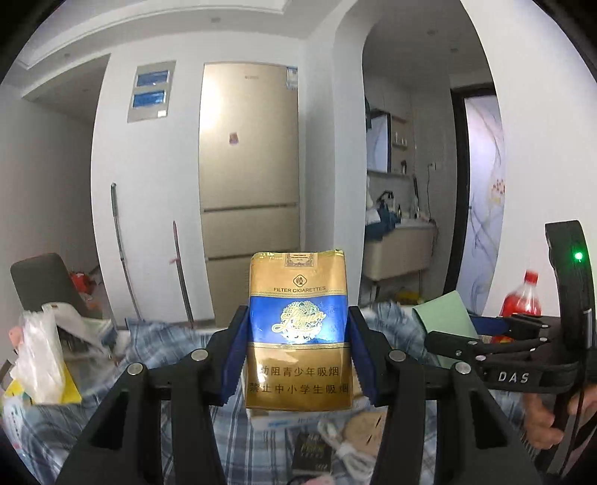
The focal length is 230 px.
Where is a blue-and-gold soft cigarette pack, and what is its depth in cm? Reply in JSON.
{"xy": [299, 368], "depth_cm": 10.4}
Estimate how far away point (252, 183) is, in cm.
109.0
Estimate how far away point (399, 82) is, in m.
1.755
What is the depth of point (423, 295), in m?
2.149
